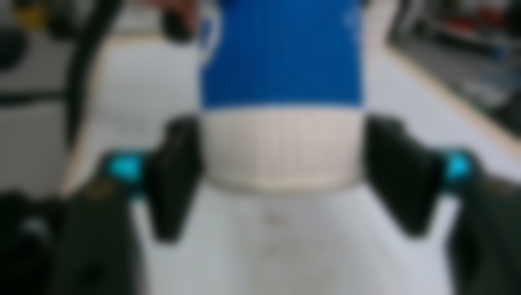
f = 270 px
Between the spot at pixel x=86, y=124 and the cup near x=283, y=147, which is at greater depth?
The spot at pixel x=86, y=124.
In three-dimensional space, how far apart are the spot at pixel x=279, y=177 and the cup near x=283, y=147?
Approx. 0.9 centimetres.
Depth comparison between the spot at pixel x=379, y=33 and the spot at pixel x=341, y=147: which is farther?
The spot at pixel x=379, y=33.
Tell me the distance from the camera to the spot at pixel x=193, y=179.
Approx. 9.8 centimetres.
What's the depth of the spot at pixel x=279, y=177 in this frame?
Approx. 8.3 centimetres.
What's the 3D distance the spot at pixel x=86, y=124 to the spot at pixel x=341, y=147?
Approx. 32.2 centimetres.
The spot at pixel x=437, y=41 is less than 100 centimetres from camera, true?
No.
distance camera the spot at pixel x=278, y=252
Approx. 22.3 centimetres.
